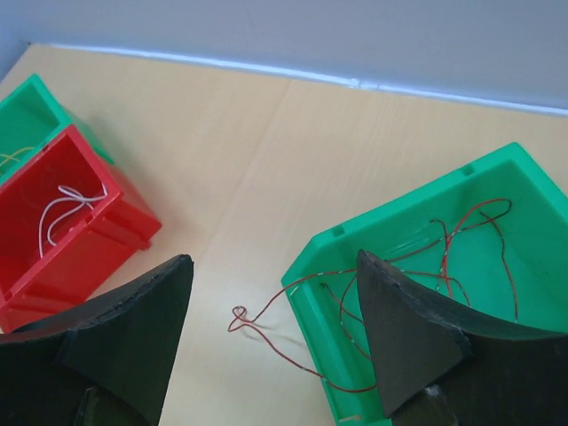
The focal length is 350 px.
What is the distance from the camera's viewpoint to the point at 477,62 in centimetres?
30.3

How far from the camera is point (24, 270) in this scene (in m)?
0.38

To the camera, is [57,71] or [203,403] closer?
[203,403]

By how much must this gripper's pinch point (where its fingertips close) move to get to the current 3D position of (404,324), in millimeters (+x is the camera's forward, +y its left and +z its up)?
(-59, -36, -9)

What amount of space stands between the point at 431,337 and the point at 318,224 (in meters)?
0.24

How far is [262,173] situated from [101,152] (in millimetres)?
189

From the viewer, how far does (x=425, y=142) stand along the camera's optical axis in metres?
0.32

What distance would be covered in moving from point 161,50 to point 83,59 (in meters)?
0.14

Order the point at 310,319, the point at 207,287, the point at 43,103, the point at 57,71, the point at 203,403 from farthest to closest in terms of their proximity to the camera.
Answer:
the point at 57,71
the point at 43,103
the point at 207,287
the point at 203,403
the point at 310,319

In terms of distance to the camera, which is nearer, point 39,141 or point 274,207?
point 274,207

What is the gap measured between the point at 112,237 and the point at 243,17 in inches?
10.47

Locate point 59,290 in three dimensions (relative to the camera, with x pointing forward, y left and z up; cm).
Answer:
(32.3, 21.0, -7.0)

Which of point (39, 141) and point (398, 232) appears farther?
point (39, 141)

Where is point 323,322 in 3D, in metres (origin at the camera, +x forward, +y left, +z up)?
(0.240, -0.026, -0.073)

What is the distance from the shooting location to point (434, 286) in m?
0.27

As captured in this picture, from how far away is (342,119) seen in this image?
0.35 meters

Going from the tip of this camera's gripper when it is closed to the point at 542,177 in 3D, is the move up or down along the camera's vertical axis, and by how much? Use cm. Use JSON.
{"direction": "up", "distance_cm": 4.2}

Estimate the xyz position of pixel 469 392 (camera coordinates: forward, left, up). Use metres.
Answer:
(0.060, -0.032, -0.031)

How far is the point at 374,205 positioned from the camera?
308 mm

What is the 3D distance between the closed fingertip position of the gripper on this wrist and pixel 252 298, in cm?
16.6

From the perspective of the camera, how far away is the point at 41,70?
0.55 metres

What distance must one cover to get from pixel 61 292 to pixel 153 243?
0.09 m

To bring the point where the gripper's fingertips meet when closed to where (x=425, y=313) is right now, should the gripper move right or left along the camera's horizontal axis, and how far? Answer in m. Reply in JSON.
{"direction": "right", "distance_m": 0.038}

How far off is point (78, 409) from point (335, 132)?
0.32m

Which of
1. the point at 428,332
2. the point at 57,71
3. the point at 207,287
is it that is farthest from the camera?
the point at 57,71

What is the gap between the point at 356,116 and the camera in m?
0.35

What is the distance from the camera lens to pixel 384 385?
0.361 feet
